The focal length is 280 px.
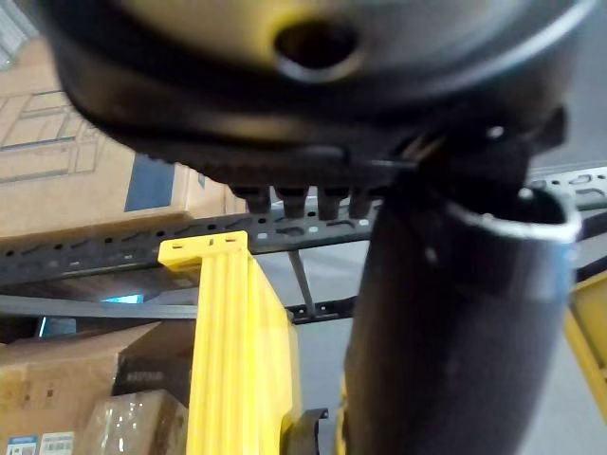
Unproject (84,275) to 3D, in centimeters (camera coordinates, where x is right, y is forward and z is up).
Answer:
(-26.1, 31.8, -3.6)

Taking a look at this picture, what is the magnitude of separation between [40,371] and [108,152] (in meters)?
0.380

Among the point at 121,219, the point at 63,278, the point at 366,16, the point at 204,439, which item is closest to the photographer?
the point at 366,16

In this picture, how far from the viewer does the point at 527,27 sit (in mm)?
38

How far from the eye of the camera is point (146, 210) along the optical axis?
448 mm

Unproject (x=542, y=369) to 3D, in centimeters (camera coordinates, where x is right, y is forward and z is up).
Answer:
(3.7, 4.7, -2.1)

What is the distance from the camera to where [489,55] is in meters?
0.040

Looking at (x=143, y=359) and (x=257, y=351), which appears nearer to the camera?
(x=257, y=351)

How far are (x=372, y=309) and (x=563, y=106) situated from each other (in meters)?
0.051

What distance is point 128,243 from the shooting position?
0.325m

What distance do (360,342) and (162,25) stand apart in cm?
6.8

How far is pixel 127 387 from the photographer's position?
439mm

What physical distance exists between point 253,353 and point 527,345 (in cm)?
25.9

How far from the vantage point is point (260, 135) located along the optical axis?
1.86 inches

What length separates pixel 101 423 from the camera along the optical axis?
34.9cm

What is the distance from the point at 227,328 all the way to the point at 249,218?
0.123 metres

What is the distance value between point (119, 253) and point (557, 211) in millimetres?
380

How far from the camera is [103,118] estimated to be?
0.047 meters

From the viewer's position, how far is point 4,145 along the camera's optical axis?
553 mm

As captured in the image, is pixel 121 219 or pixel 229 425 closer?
pixel 229 425

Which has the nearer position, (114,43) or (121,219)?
(114,43)

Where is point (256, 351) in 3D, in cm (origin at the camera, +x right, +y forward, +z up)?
(-5.9, 28.1, -10.7)

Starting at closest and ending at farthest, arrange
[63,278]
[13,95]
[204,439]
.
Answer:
[204,439] → [63,278] → [13,95]
